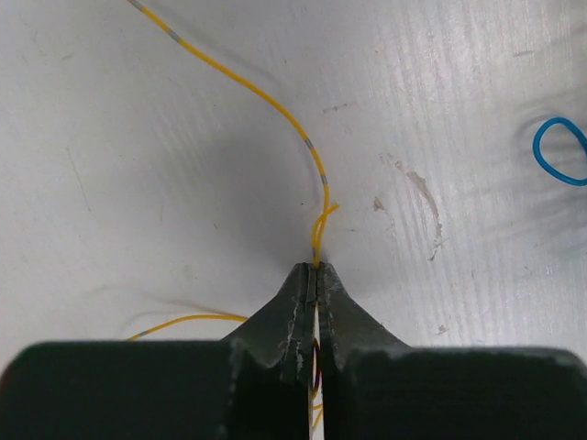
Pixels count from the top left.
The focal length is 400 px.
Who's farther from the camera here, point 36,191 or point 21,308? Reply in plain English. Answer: Given point 36,191 and point 21,308, the farther one from the lens is point 21,308.
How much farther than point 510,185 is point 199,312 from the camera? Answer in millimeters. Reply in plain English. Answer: How much farther point 199,312 is than point 510,185 from the camera: 36 mm.
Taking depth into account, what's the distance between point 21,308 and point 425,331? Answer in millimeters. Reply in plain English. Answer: The segment joining point 21,308 and point 425,331 has a length of 165 mm.
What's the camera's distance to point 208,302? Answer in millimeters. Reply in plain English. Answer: The camera depth at point 208,302 is 159 mm.
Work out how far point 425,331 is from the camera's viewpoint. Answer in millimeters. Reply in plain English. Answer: The distance between the lens and point 425,331 is 153 mm.
